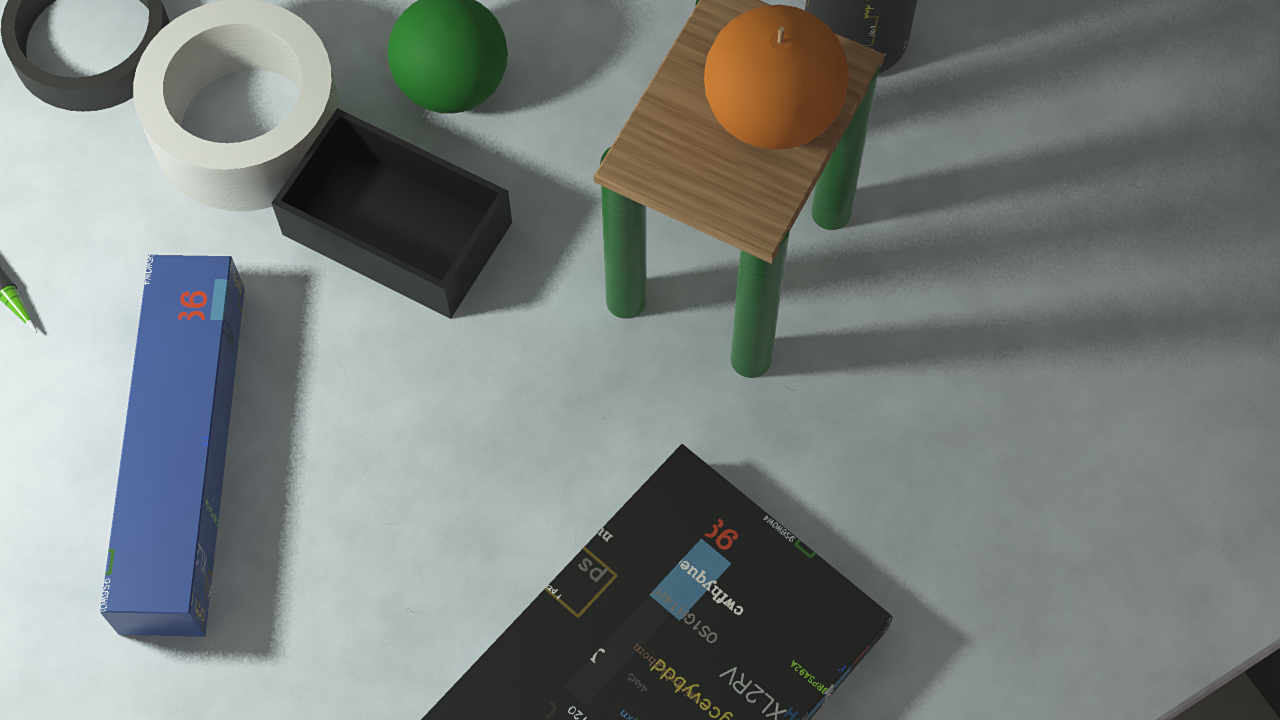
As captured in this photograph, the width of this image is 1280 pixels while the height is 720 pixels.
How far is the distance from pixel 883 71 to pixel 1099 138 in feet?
0.418

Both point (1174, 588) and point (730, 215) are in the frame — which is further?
point (1174, 588)

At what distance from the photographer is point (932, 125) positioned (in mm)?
1168

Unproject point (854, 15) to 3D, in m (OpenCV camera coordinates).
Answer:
(0.116, -0.187, 1.118)

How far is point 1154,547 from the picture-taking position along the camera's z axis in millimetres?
1066

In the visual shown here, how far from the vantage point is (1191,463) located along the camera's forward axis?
1.085 metres

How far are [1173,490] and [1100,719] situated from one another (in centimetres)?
13.1

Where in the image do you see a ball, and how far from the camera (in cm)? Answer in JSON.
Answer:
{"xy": [447, 54], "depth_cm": 111.6}

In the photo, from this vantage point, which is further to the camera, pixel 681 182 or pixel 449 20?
pixel 449 20

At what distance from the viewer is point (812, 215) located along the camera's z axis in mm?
1143

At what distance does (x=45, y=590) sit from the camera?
3.473ft

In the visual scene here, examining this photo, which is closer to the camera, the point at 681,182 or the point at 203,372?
the point at 681,182

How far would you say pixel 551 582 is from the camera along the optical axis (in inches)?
40.78

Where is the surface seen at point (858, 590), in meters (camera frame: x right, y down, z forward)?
(0.110, 0.116, 1.034)

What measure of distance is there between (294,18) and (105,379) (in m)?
0.224

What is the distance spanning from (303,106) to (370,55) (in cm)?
8.3

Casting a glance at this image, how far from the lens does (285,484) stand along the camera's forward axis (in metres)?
1.082

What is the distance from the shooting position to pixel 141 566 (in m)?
1.021
